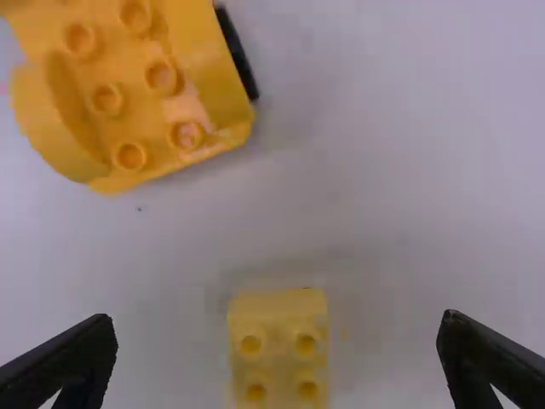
Q1. how far between the spot at pixel (154, 225) and the small yellow blk at (279, 350)
A. 3.0 cm
B. 1.5 cm
C. 6.1 cm
A1. C. 6.1 cm

Q2. how far between the spot at pixel (138, 267) and the spot at pixel (438, 20)
A. 22.0 cm
B. 7.9 cm
C. 13.2 cm
D. 36.6 cm
A2. C. 13.2 cm

Q3. how far between the spot at pixel (459, 390) and the spot at pixel (381, 347)
A. 8.7 cm
B. 17.8 cm
C. 36.1 cm
D. 4.3 cm
A3. D. 4.3 cm

Q4. how far between the spot at pixel (410, 315) and the spot at pixel (274, 60)
A. 59.5 cm
B. 33.1 cm
C. 18.4 cm
D. 10.3 cm
A4. D. 10.3 cm

Q5. Tell me if the small yellow blk at (279, 350) is nearer to the camera than 20 cm.
A. Yes
B. No
A5. A. Yes

